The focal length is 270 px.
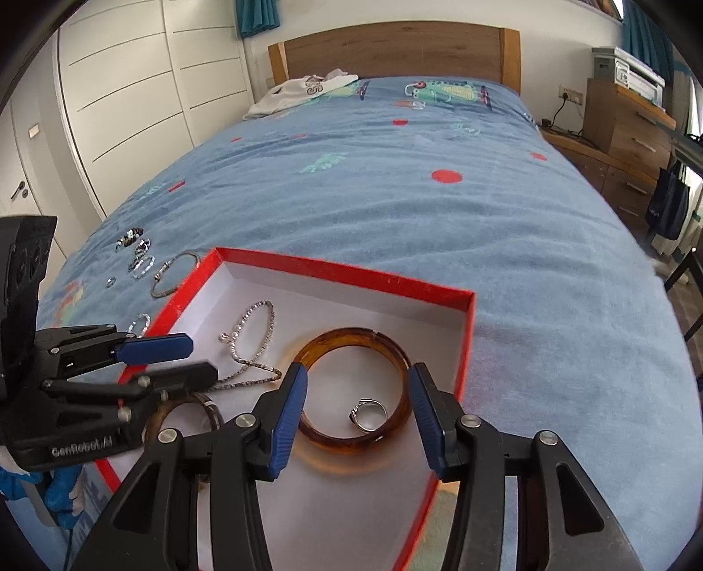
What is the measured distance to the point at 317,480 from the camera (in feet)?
0.389

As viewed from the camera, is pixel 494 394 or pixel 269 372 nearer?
pixel 494 394

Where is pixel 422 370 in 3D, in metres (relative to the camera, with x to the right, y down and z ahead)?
(0.027, 0.029, 0.107)

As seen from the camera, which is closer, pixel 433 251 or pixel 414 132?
pixel 433 251

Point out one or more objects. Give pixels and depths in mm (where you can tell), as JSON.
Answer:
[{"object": "silver chain", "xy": [255, 347]}, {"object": "red box", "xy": [351, 275], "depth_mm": 168}, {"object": "amber bangle", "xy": [355, 341]}, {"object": "brown bangle", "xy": [211, 411]}, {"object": "silver ring", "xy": [368, 415]}, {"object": "bronze bangle", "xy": [173, 272]}]

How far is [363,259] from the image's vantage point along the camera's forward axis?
223 millimetres

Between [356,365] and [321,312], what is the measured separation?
4.9 cm

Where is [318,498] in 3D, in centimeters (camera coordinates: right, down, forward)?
(-2.0, 10.4, 11.2)

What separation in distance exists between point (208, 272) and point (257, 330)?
0.068 meters

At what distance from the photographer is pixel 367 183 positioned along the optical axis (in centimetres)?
32.7

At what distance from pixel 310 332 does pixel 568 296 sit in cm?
20.0

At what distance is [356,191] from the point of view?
312 millimetres

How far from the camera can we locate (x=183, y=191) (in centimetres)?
42.2

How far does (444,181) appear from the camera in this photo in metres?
0.317

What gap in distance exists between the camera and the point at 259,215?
0.298 m

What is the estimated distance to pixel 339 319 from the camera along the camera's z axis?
18.3cm

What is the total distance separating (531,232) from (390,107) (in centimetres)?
80.3

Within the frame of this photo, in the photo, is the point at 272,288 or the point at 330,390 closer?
the point at 330,390
